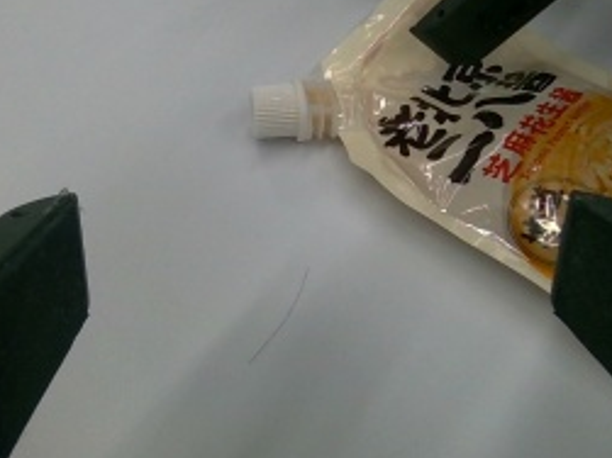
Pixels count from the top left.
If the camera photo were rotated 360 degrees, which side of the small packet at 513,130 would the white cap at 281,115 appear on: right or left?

left

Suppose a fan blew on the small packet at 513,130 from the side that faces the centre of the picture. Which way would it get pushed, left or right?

right

